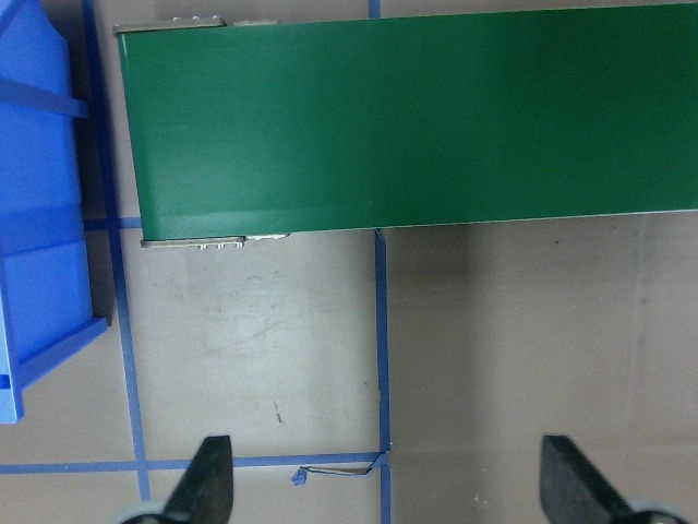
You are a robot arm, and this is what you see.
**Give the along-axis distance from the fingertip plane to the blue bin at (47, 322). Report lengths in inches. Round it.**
9 inches forward.

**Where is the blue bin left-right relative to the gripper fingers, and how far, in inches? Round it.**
Best guess: 10 inches left.

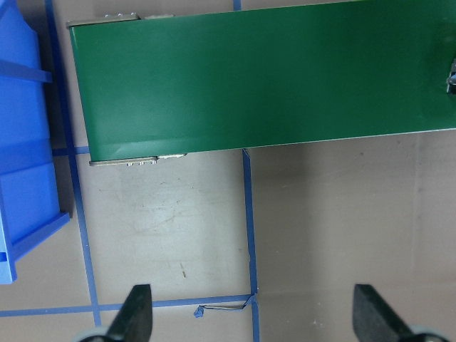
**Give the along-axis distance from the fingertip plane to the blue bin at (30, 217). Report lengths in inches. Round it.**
9 inches forward.

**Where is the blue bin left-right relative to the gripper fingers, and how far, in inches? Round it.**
Best guess: 10 inches left.

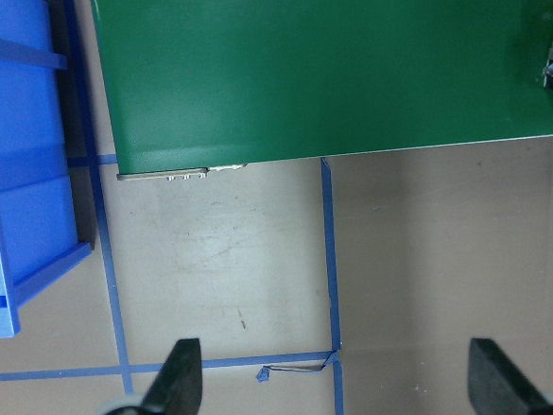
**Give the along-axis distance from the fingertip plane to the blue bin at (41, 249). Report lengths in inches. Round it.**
9 inches forward.

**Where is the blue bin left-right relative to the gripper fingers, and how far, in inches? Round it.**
Best guess: 10 inches left.

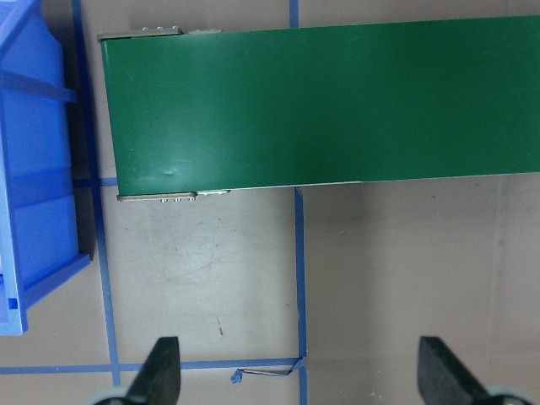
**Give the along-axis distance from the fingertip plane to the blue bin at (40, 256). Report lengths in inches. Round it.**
9 inches forward.

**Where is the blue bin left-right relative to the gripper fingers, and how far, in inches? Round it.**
Best guess: 10 inches left.

